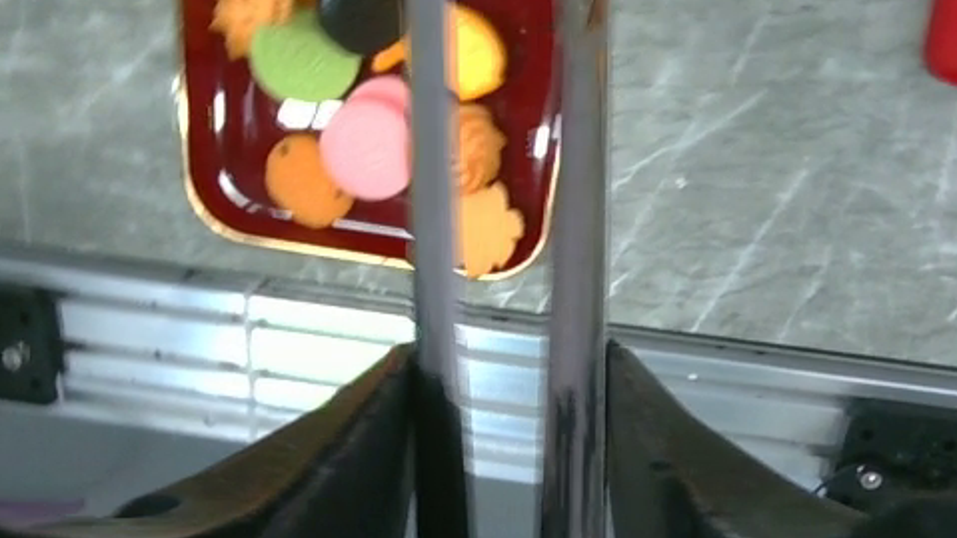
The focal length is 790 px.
<question>To centre the orange cookie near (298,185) in the photo, should the orange cookie be slid right or left, as seen from the camera?</question>
<answer>Right</answer>
<question>If every pixel's x is replaced by image width minus x, does the small silver screw near (14,355) then sit to the left or right of the orange cookie?</question>
<answer>Right</answer>
<question>Does moving the tray near (232,129) to the image centre require increasing its x-coordinate?</question>
<answer>Yes</answer>
